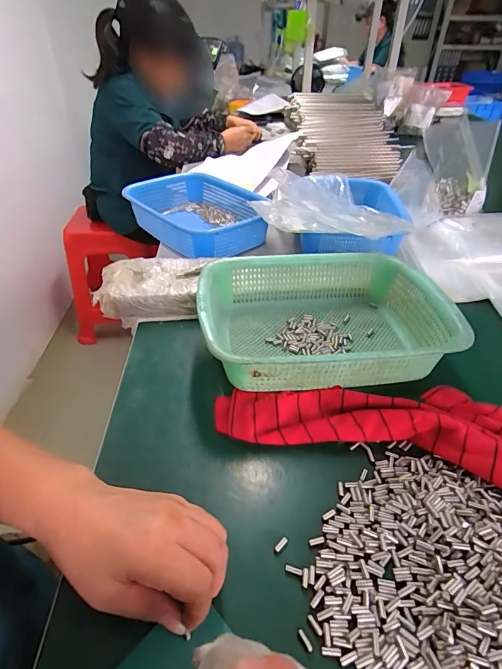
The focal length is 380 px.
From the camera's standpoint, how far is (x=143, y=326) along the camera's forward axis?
0.555m

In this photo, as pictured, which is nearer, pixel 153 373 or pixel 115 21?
pixel 153 373

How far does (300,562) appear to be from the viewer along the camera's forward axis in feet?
1.013

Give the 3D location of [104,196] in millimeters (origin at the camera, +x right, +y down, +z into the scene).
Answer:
(-493, -466, 1294)

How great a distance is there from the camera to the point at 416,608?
282 millimetres

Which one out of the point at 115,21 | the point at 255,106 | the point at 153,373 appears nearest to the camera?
the point at 153,373

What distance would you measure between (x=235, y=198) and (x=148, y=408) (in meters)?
0.522

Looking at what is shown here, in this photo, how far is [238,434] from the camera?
39.7cm

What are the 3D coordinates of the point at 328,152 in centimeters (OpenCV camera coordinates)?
(21.4, -50.5, 106.4)

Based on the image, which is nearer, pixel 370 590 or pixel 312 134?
pixel 370 590

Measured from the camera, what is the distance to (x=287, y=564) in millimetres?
307

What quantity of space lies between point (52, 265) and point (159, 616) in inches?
66.94

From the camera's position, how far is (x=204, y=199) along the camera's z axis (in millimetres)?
851

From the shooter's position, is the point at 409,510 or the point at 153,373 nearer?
the point at 409,510

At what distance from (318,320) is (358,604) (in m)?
0.346

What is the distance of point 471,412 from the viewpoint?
403 millimetres

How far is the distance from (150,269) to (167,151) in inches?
26.38

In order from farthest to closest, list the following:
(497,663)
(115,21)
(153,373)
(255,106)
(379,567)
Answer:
(255,106)
(115,21)
(153,373)
(379,567)
(497,663)

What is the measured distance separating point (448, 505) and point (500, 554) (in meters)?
0.046

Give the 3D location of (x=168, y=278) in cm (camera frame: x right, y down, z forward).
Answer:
(-12.4, -8.3, 57.5)

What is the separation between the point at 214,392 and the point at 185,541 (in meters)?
0.203

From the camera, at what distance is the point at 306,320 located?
1.805 feet

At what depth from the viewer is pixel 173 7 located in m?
0.946
